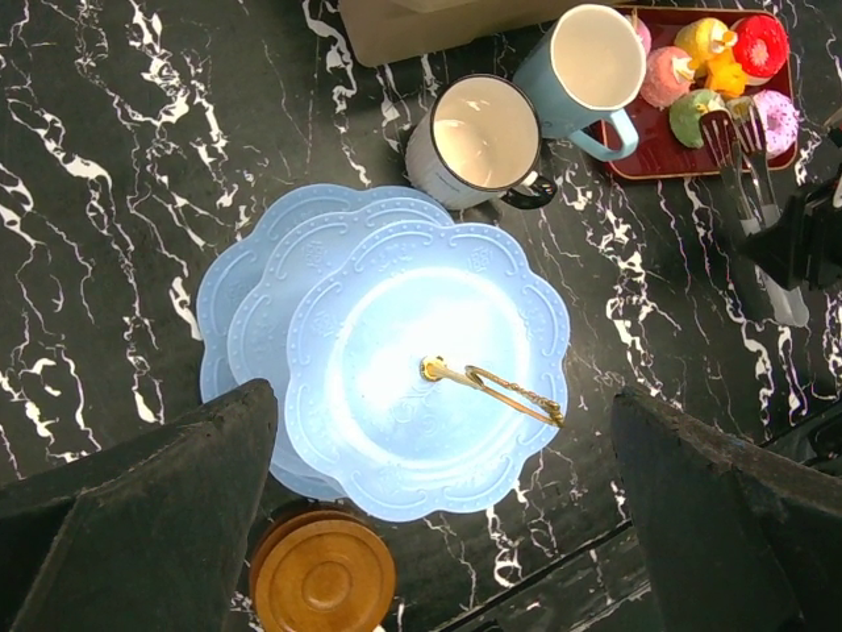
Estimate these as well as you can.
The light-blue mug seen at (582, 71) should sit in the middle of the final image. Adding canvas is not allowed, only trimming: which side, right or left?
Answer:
left
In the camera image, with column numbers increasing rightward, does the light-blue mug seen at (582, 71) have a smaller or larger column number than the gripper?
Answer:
larger
